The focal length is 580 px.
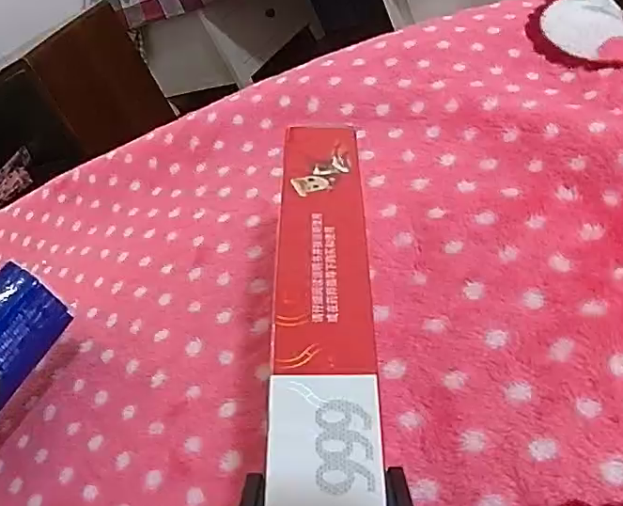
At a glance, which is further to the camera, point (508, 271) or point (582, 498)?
point (508, 271)

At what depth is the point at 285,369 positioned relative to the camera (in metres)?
0.122

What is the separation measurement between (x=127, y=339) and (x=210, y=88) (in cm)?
163.0

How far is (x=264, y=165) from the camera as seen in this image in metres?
0.277

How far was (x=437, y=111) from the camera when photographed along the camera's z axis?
0.245m

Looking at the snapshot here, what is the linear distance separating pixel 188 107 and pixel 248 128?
5.403 feet

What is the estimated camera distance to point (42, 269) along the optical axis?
299 mm

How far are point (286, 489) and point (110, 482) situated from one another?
99mm

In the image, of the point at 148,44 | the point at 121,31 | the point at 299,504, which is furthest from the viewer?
the point at 148,44

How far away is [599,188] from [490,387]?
0.272 feet

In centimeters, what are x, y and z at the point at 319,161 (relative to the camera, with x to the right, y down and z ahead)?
(0.3, -2.9, 18.1)

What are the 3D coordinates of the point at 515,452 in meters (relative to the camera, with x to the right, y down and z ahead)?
(0.050, 0.047, 0.128)

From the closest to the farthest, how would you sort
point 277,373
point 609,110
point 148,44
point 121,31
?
point 277,373 < point 609,110 < point 121,31 < point 148,44

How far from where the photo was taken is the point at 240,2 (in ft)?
5.167

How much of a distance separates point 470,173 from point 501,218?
0.031 meters

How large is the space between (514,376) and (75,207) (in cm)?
27.2

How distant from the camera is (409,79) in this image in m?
0.267

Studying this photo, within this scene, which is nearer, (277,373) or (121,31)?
(277,373)

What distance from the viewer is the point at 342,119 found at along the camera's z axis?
0.902 feet

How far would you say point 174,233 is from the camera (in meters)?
0.265

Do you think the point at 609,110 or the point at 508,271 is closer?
the point at 508,271

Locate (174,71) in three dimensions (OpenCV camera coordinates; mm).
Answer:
(-421, -573, 1709)

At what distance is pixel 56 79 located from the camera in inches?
30.30
